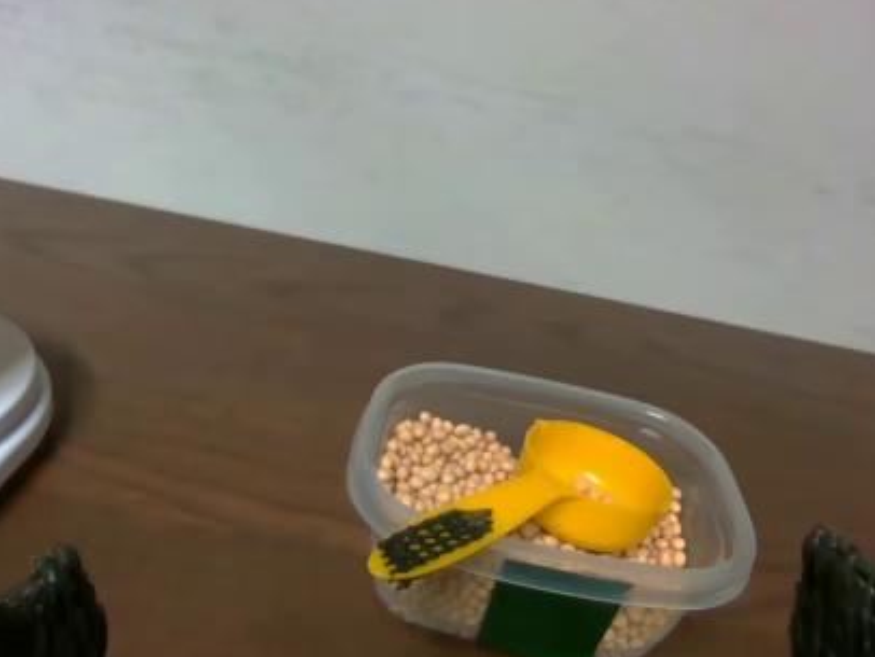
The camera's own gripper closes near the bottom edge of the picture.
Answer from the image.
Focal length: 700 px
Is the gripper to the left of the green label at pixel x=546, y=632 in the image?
Yes.
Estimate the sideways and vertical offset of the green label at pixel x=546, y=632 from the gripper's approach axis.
1.7 in right, 5.2 in down.
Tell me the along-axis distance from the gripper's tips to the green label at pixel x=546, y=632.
5.2 in.
